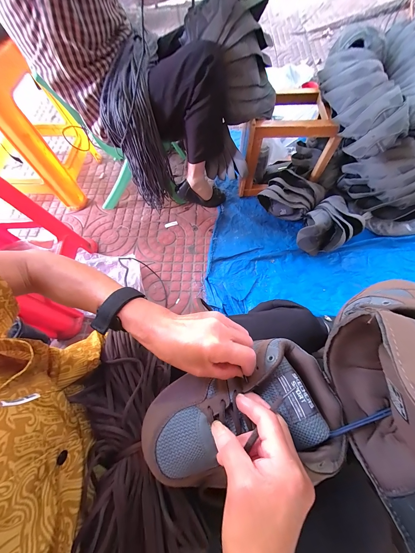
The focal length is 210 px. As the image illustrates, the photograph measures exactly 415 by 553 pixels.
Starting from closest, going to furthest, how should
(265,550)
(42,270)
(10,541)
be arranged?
1. (265,550)
2. (10,541)
3. (42,270)

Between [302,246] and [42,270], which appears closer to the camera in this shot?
[42,270]

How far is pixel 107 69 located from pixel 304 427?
84.7 cm

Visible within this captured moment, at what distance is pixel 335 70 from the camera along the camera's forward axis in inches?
24.56

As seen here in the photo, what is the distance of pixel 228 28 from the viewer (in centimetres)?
52.8

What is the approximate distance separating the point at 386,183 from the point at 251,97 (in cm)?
53.2

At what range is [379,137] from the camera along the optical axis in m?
0.593

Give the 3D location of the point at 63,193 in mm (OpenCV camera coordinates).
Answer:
(-594, -342, 885)

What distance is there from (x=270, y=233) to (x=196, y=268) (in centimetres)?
34.6

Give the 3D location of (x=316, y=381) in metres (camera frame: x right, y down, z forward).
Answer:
(0.117, 0.112, 0.230)

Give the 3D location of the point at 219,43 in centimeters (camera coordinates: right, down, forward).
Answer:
(3.0, -58.6, 53.9)

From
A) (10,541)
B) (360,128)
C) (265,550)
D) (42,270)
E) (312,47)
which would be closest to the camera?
(265,550)

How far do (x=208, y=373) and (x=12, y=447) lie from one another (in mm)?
173

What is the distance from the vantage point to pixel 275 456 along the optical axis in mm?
159

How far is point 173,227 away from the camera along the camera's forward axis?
3.003 feet

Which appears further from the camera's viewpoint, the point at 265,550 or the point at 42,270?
the point at 42,270

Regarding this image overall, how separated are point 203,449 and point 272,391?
0.094 metres

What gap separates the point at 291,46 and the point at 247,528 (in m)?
2.141

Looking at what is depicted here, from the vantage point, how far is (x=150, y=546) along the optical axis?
0.240 metres

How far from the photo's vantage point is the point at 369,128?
23.47 inches

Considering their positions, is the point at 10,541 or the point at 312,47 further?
the point at 312,47

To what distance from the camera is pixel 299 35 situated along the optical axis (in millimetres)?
1552

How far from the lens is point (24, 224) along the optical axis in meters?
0.748
